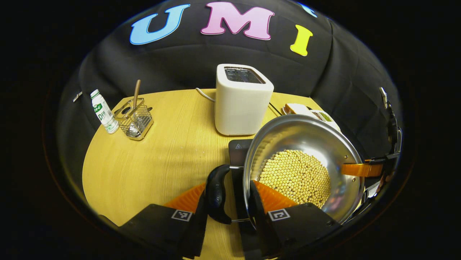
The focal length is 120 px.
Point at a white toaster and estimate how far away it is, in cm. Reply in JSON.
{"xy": [244, 87], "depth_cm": 19.4}
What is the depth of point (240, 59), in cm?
48.3
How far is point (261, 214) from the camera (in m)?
0.068
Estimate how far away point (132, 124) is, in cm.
25.0
